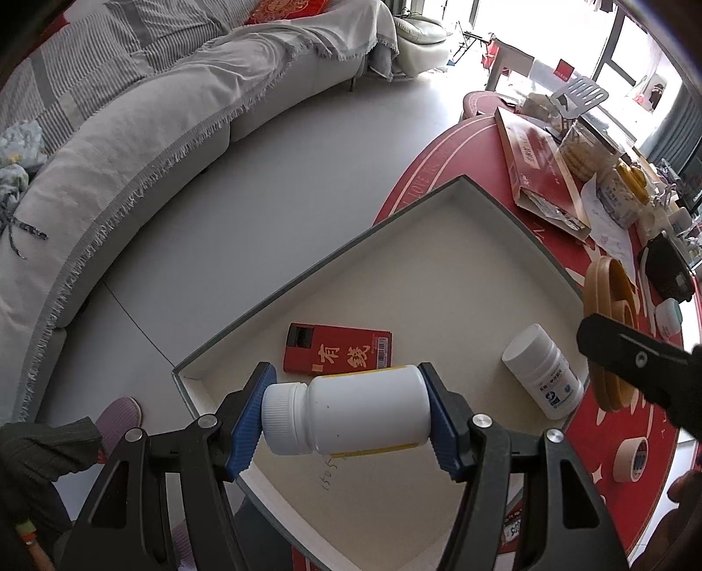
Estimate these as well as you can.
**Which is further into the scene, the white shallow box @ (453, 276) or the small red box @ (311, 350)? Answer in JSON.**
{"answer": "white shallow box"}

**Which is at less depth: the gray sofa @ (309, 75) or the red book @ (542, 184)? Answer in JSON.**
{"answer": "red book"}

